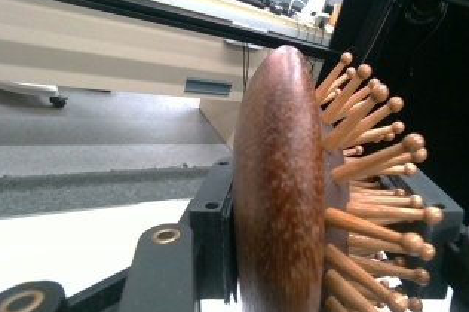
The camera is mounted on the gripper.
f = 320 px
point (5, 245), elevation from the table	0.0 in
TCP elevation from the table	7.4 in
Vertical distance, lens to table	9.4 in
